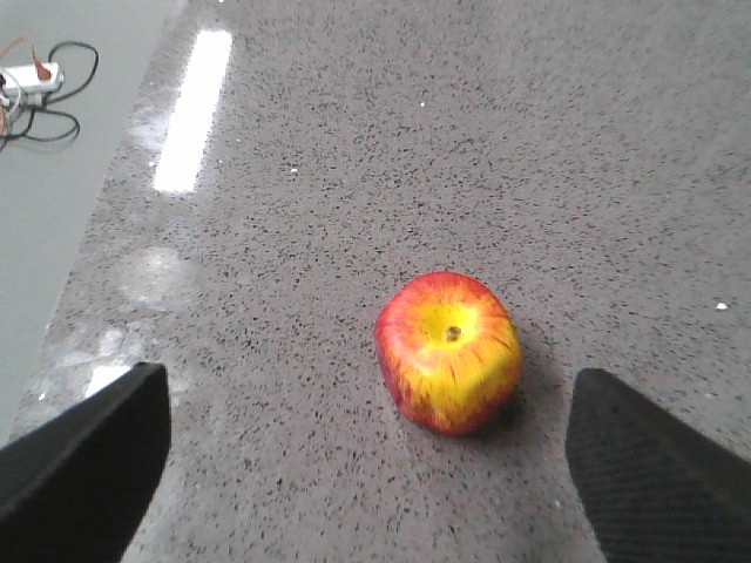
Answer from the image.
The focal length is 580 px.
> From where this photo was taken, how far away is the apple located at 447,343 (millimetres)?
About 266mm.
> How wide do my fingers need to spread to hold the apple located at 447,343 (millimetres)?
About 72mm.
